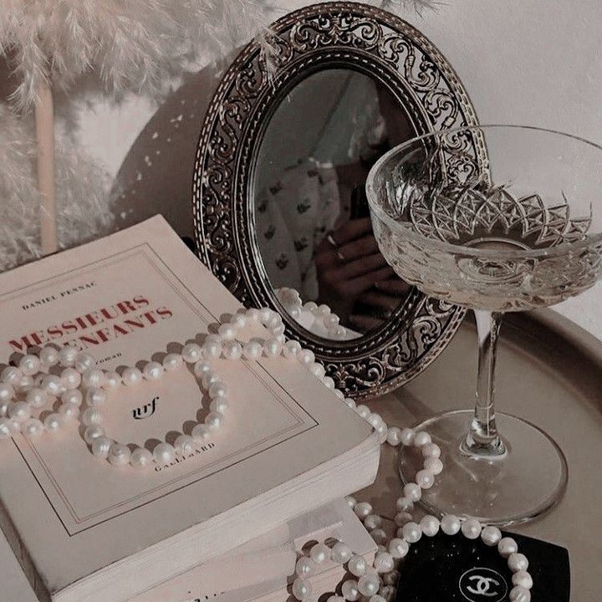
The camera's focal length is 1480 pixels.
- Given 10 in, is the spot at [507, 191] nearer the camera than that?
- no
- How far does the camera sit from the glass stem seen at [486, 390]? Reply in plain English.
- Roughly 21.7 in from the viewpoint.
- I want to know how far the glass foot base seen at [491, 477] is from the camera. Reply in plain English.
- The glass foot base seen at [491, 477] sits about 21.9 in away.
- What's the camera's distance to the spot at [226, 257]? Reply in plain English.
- Roughly 22.4 in from the viewpoint.
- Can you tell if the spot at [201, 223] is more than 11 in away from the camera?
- yes
